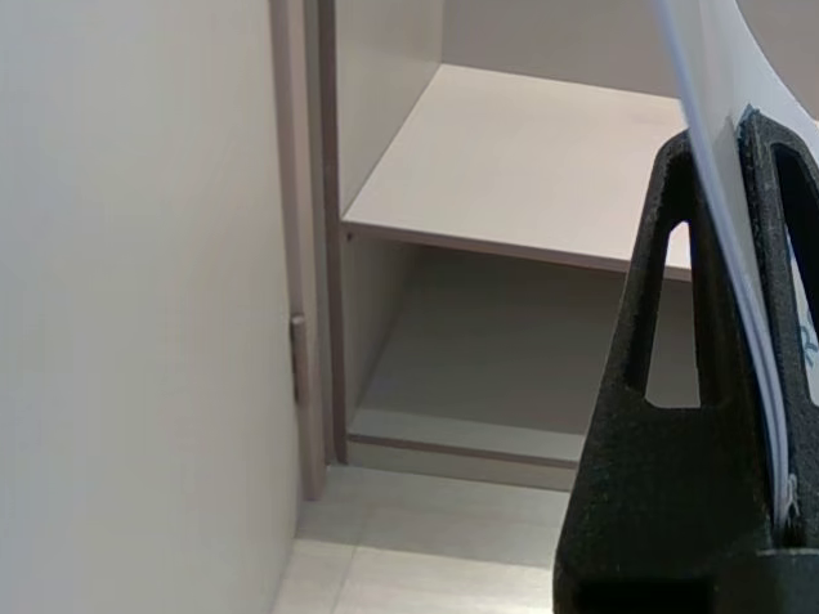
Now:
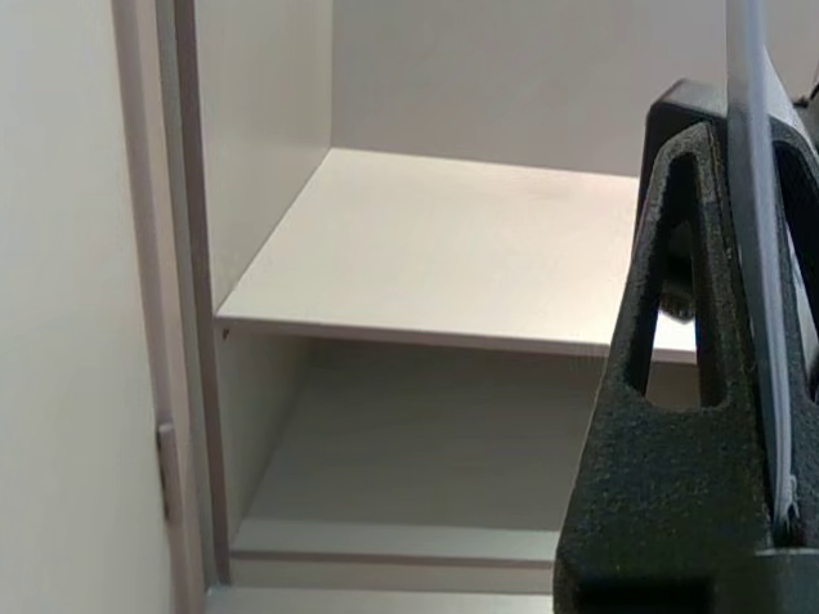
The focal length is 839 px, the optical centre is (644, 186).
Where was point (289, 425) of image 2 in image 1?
[396, 325]
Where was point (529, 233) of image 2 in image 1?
[632, 157]
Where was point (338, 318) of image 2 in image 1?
[453, 228]
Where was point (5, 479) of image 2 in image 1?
[179, 355]
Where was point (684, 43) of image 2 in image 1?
out of view
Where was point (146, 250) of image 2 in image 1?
[286, 154]
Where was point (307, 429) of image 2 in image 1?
[412, 330]
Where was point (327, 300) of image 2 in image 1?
[443, 211]
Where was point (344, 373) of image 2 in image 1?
[446, 280]
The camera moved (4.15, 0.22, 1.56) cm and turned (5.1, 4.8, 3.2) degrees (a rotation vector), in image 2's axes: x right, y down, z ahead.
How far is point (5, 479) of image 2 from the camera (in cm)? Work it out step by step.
Match in image 1: (179, 355)
Lens distortion: small
Corrected for the turn = (179, 355) rotated by (-5.1, -4.8, -3.2) degrees = (83, 476)
Shift in x = 83 − 5 = 78 px
Pixels from centre = 83 − 644 = -561 px
Depth = (focal length × move right − pixels from centre × move ahead) ÷ shift = (839 × 4.15 − (-561) × 1.56) ÷ 78 = (3481.85 − (-875.16)) ÷ 78 = 4357.01 ÷ 78 = 55.9 cm
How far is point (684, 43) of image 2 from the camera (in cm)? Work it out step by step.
Match in image 1: out of view, so can't triangulate
Depth ≈ 127.9 cm
